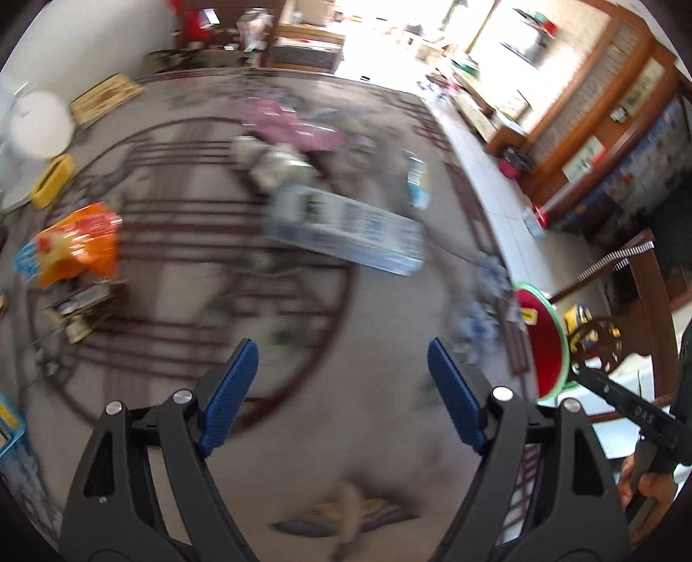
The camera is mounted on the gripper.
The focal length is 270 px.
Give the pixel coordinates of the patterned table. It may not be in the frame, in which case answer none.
(182, 242)
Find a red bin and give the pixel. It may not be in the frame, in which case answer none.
(547, 346)
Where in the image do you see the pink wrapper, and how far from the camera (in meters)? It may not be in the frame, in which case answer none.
(294, 125), 0.30 m
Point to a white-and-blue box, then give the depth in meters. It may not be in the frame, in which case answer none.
(346, 229), 0.24 m
